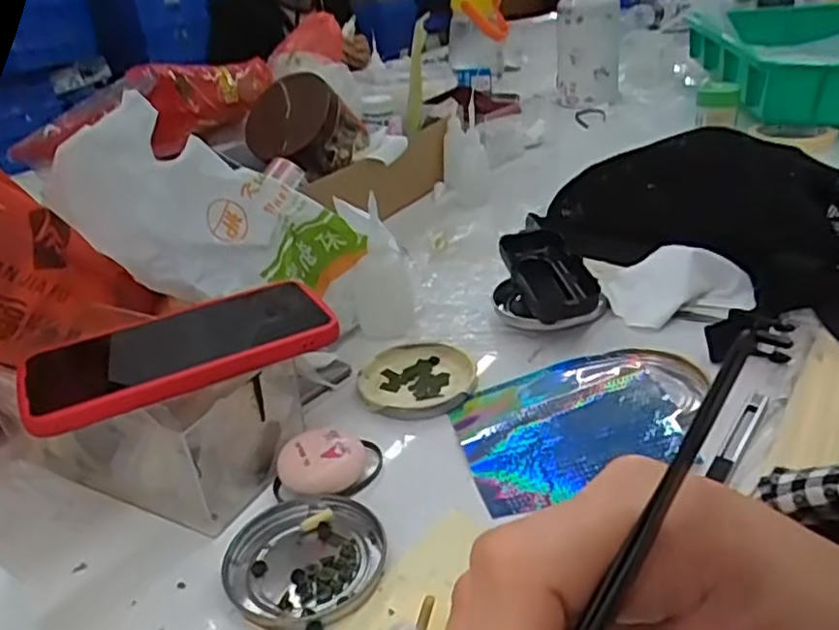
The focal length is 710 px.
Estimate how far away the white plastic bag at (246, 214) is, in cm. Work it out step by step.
Edge pixels: (56, 150), (407, 331)
Physical size ≈ 27.9 cm
Size in the image = √((407 - 56)² + (331 - 150)²) = 395 px
Distance = focal length · physical size / size in the image = 710 · 27.9 / 395 = 50.1 cm
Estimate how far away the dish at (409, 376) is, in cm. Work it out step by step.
Edge pixels: (356, 387), (477, 374)
Physical size ≈ 8.3 cm
Size in the image = √((477 - 356)² + (387 - 374)²) = 122 px
Distance = focal length · physical size / size in the image = 710 · 8.3 / 122 = 48.3 cm
